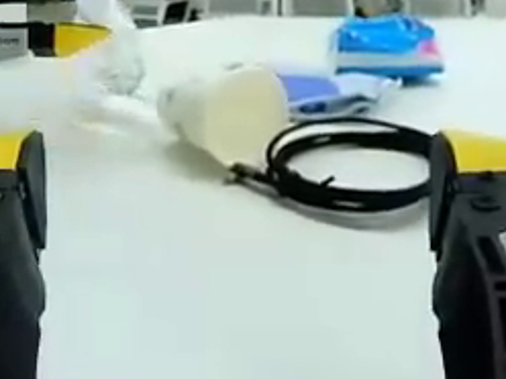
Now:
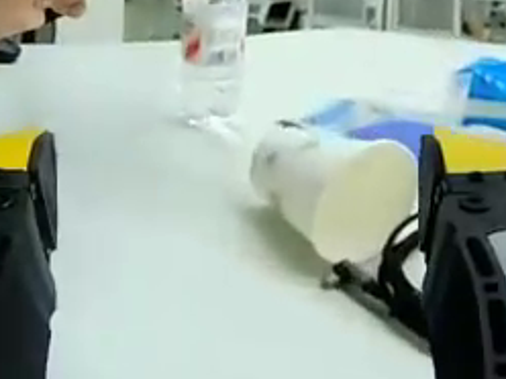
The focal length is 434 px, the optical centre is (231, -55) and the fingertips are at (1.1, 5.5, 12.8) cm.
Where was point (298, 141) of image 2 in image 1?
[190, 78]
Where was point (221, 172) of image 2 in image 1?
[140, 132]
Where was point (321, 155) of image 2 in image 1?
[207, 81]
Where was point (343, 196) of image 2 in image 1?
[227, 108]
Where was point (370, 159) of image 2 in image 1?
[241, 77]
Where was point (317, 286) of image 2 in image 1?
[220, 184]
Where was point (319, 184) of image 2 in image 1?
[207, 101]
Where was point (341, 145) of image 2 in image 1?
[221, 74]
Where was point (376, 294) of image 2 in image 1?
[264, 181]
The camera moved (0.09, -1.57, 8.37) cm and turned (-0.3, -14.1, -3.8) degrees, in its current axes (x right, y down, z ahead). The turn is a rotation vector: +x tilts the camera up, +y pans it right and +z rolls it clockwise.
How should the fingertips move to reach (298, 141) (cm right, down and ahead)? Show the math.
Match in image 1: (190, 78)
Lens distortion: too large to triangulate
Depth ≈ 22.8 cm
Right of the camera ≈ 3.8 cm
Down from the camera ≈ 11.3 cm
From the fingertips = (right, down, depth) − fingertips = (3.8, 11.3, 22.8) − (1.1, 5.5, 12.8) = (2.7, 5.8, 10.0) cm
Between the fingers? no
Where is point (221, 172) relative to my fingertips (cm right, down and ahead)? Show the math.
Match in image 1: (140, 132)
Lens distortion: too large to triangulate
Depth ≈ 29.9 cm
Right of the camera ≈ -0.8 cm
Down from the camera ≈ 17.4 cm
From the fingertips = (right, down, depth) − fingertips = (-0.8, 17.4, 29.9) − (1.1, 5.5, 12.8) = (-1.9, 11.9, 17.1) cm
Between the fingers? no
